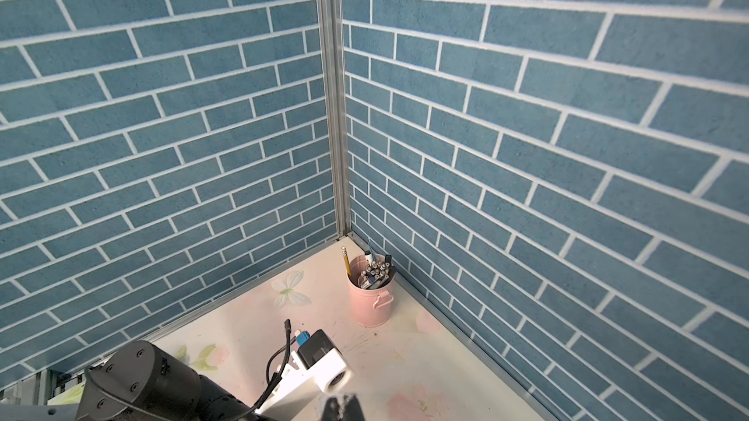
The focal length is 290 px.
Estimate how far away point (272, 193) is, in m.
0.693
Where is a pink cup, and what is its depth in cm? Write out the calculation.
Location: (370, 301)
Edge pixels: (350, 291), (390, 290)
Size in pixels = sqrt((390 - 350)**2 + (291 - 290)**2) = 40 px
Real size ~ 7.7 cm
Depth = focal length * real size / size in pixels = 290 * 7.7 / 40 = 55.8 cm
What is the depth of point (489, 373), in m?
0.545
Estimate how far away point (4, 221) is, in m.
0.444
